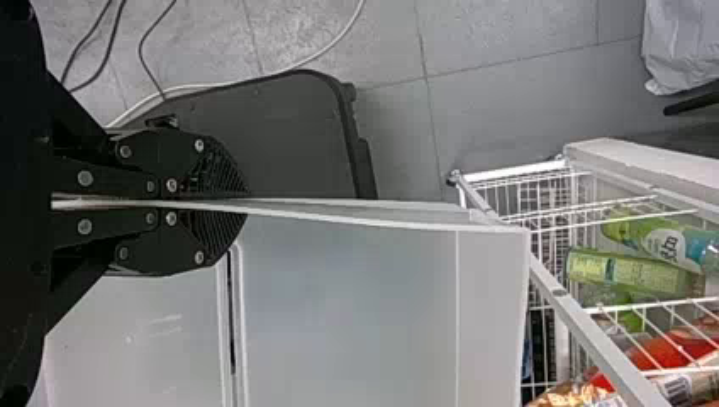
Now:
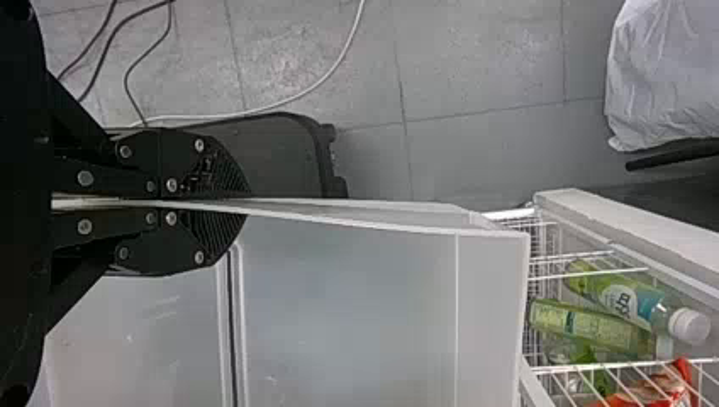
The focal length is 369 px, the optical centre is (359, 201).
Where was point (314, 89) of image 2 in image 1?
[331, 47]
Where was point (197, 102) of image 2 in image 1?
[213, 69]
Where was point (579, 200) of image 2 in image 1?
[613, 149]
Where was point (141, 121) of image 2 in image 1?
[159, 92]
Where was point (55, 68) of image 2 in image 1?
[69, 44]
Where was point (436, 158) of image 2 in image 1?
[460, 113]
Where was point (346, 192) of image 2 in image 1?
[369, 155]
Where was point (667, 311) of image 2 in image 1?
[717, 252]
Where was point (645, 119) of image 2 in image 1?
[689, 56]
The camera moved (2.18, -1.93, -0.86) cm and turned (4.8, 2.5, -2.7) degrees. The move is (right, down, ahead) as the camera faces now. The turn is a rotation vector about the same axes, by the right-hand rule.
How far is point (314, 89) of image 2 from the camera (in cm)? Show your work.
Match in image 1: (331, 47)
Lens distortion: small
With the camera's turn undone = (331, 47) rotated by (-4.8, -2.5, 2.7) degrees = (322, 80)
Disparity in y = 80 - 89 = -9 px, too small to triangulate
Depth ~ 97.2 cm
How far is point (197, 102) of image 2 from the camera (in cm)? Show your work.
Match in image 1: (213, 69)
Lens distortion: small
With the camera's turn undone = (213, 69) rotated by (-4.8, -2.5, 2.7) degrees = (204, 94)
Disparity in y = 94 - 102 = -8 px, too small to triangulate
Depth ~ 100.2 cm
